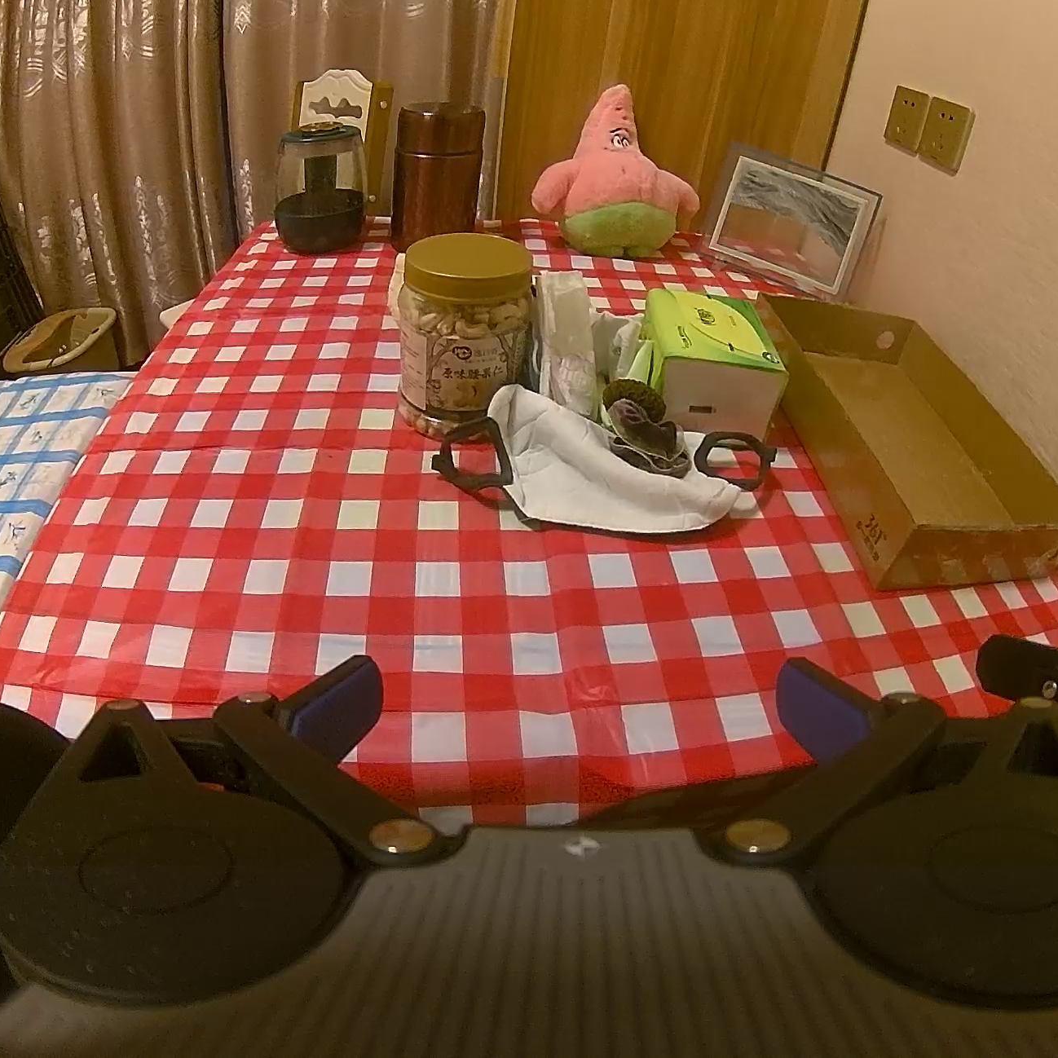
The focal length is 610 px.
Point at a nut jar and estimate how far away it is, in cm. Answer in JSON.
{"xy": [463, 301], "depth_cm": 38.9}
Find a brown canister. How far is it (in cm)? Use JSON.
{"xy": [440, 136], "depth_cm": 61.5}
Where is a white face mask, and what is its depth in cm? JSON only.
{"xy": [557, 467], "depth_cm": 44.0}
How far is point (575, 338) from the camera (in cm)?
45.2
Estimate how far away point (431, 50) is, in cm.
123.6
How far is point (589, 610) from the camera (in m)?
0.364
